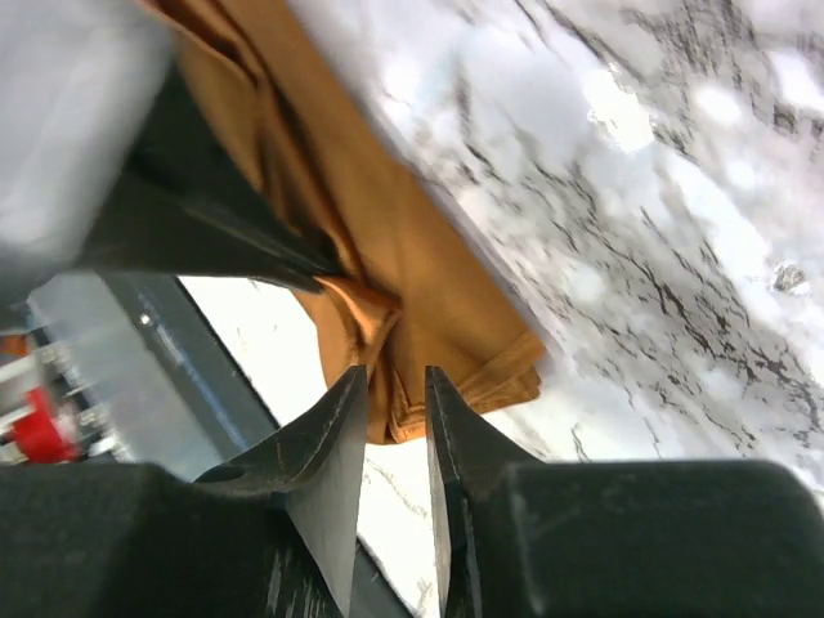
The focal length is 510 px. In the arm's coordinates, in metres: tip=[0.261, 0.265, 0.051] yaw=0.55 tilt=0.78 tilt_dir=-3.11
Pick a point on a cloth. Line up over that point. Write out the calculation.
Cloth: pixel (416, 305)
Where the gripper would land: (450, 340)
Error right in the image ≈ -0.014 m
Error up in the image ≈ 0.008 m
Image right, in the arm's axes = (cos(yaw), sin(yaw)) = (cos(0.55), sin(0.55)) = (0.853, 0.523)
Image up, in the arm's axes = (-sin(yaw), cos(yaw)) = (-0.523, 0.853)
Move = error right × image right + error up × image up = -0.014 × (0.853, 0.523) + 0.008 × (-0.523, 0.853) = (-0.016, 0.000) m
Target = tip + move = (0.261, 0.265) + (-0.016, 0.000) = (0.245, 0.265) m
Distance to move = √((-0.016)² + 0.000²) = 0.016 m
Lined up already (within 0.02 m)? 0.016 < 0.02, so yes
